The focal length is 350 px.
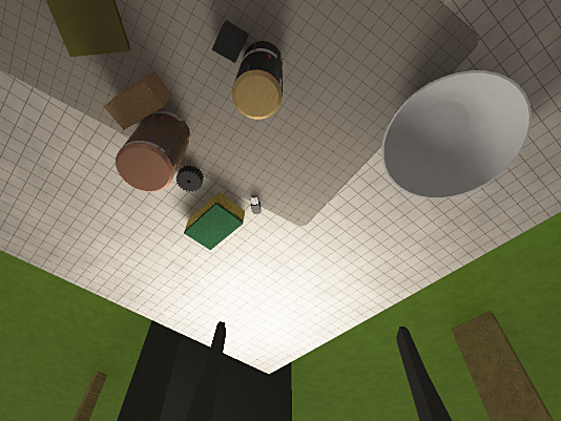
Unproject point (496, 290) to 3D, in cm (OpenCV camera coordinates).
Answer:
(129.8, 47.6, 213.4)

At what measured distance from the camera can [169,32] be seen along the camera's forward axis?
1.439 feet

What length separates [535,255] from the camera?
1947 mm

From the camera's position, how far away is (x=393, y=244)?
0.672 meters

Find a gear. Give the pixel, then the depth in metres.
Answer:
(189,179), 0.560 metres

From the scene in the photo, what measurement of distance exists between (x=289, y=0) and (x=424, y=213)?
16.40 inches

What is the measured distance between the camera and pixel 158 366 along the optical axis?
4.369 ft

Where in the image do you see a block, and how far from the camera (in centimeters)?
(230, 41), 41.5 centimeters

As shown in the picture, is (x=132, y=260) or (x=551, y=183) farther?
(x=132, y=260)

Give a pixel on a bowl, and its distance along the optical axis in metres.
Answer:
(456, 134), 0.523 metres

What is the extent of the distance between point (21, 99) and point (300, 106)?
1.343 feet

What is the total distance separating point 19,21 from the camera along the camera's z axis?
1.416 ft

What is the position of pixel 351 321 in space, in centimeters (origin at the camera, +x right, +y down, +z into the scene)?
(16.6, 25.9, 83.0)

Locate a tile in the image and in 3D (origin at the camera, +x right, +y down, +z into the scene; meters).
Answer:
(86,17), at (-0.243, -0.243, 0.423)

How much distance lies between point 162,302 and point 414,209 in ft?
1.882

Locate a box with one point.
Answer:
(139, 101)

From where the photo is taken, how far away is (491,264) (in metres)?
1.992

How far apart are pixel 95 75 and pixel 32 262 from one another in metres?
0.460

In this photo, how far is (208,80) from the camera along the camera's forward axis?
477mm

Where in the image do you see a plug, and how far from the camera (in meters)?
(255, 205), 0.600 meters

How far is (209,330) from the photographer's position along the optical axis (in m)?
0.859
